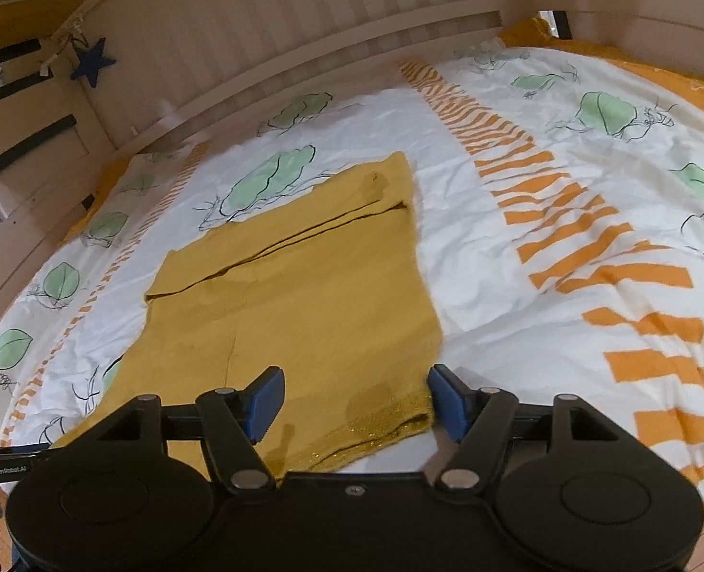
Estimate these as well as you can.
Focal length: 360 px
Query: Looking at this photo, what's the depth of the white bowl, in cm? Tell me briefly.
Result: I don't see the white bowl anywhere in the frame.
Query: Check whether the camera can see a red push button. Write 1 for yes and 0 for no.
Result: 0
